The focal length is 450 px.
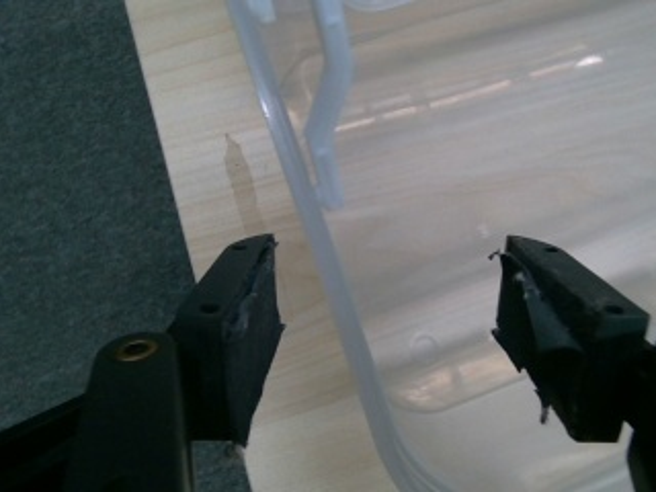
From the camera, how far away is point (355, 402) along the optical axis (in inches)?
7.59

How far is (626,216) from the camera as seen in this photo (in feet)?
0.674

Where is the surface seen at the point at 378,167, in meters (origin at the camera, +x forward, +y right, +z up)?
(0.207, 0.024, 0.037)

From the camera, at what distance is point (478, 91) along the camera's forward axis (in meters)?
0.213

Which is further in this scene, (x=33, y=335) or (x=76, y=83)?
(x=76, y=83)

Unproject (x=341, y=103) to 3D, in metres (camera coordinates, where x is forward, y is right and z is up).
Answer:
(0.212, 0.007, 0.068)

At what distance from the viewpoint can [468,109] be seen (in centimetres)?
21.2

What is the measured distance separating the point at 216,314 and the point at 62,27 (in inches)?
40.79

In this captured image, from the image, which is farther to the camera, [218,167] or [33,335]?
[33,335]

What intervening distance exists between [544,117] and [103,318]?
790 mm

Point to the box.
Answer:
(329,267)

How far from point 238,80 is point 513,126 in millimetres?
134

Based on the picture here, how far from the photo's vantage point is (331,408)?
193mm

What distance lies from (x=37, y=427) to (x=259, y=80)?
179 mm

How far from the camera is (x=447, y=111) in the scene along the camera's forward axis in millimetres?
212

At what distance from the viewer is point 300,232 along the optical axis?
0.666 ft

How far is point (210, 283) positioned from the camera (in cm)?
8.3

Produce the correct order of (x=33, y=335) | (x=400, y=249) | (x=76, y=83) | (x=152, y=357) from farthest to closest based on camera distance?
(x=76, y=83), (x=33, y=335), (x=400, y=249), (x=152, y=357)
